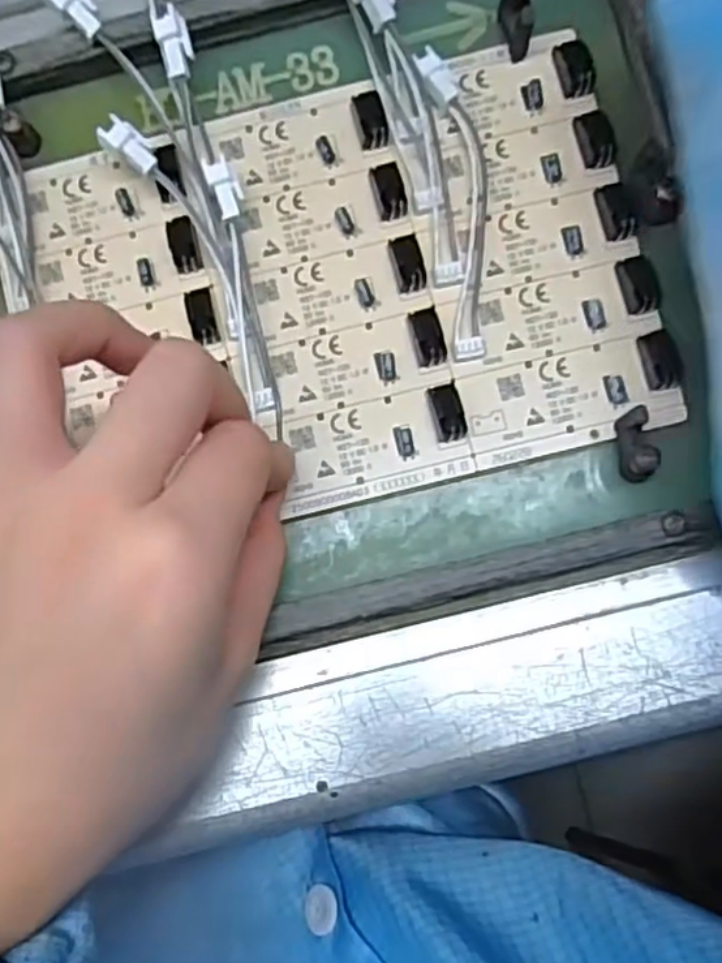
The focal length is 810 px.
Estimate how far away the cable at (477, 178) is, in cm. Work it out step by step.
Edge pixels: (433, 48), (475, 361)
Actual size ≈ 9.7 cm
Size in pixels = √((475 − 433)² + (361 − 48)²) = 316 px
Distance from the camera = focal length × actual size ÷ size in pixels = 810 × 9.7 ÷ 316 = 24.9 cm
